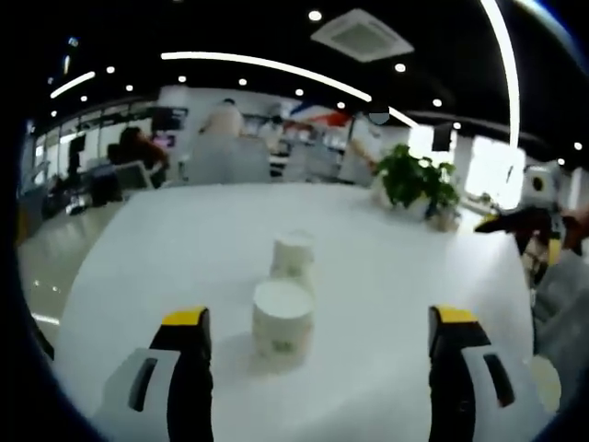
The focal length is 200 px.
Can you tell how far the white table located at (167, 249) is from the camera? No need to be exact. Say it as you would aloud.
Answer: Three hundred two millimetres
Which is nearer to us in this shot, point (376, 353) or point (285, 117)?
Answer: Point (376, 353)
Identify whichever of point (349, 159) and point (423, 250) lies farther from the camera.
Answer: Point (349, 159)
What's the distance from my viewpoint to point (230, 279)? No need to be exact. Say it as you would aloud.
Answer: Two hundred seventy-three millimetres
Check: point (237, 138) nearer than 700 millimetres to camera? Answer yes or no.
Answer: No
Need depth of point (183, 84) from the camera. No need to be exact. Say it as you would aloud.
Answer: Two thousand eight hundred eighty-four millimetres
